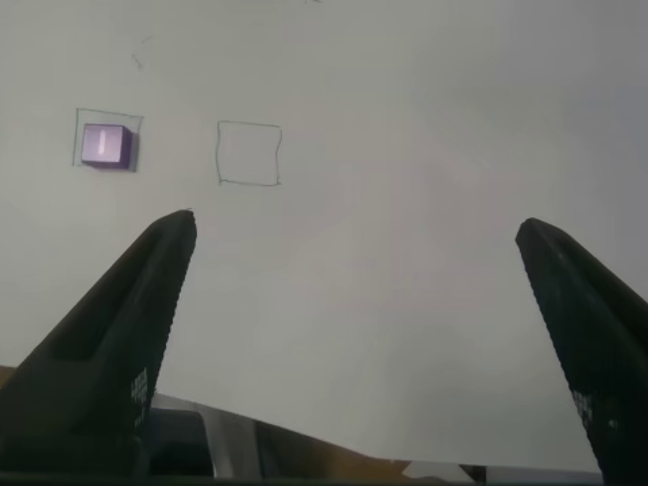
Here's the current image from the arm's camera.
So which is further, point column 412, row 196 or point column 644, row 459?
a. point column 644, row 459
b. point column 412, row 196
b
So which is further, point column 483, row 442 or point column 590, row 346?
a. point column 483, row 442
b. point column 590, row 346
a
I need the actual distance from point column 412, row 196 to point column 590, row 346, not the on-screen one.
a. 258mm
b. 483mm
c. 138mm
a
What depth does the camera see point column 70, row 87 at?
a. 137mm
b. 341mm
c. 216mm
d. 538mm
b
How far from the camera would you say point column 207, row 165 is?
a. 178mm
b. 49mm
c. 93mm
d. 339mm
d
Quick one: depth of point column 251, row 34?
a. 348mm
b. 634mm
a
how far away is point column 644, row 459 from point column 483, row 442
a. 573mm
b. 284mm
b
